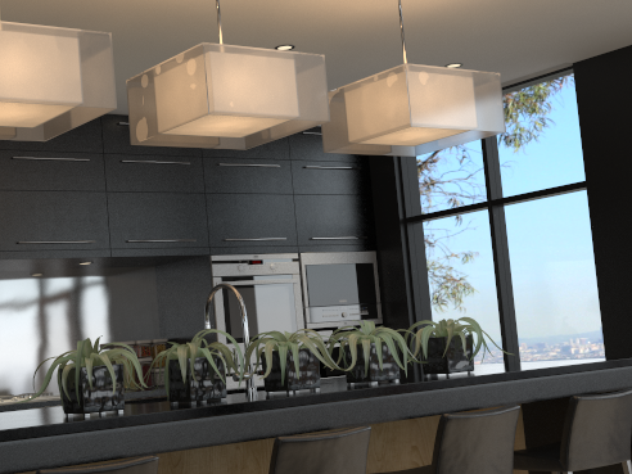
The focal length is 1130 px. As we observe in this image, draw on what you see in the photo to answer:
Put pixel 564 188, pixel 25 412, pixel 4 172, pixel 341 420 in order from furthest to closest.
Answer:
pixel 564 188
pixel 4 172
pixel 25 412
pixel 341 420

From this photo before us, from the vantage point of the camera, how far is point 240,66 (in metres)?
4.00

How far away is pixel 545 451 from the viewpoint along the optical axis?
178 inches

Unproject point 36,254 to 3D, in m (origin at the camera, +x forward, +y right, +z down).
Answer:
(6.43, -1.61, 0.10)

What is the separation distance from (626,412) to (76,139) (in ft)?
12.0

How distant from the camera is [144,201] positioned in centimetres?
694

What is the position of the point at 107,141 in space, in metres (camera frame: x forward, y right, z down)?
(6.83, -1.27, -0.58)

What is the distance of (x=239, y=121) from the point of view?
13.8ft

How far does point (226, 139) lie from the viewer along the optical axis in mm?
4586

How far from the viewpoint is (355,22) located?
5.45 meters

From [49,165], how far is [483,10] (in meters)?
2.67

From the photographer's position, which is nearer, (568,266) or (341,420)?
(341,420)

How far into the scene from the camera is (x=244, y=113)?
398 cm

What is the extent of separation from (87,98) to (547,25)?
3025mm

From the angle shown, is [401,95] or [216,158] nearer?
[401,95]

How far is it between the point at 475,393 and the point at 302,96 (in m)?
1.24

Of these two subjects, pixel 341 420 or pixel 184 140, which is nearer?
pixel 341 420

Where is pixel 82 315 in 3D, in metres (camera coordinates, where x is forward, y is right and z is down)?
(7.33, -1.53, 0.51)

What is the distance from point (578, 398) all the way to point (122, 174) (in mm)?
3513

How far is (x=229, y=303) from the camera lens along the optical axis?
23.7 feet

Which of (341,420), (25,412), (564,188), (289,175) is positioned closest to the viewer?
(341,420)

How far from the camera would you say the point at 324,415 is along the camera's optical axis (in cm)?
365

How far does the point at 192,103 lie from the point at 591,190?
339cm
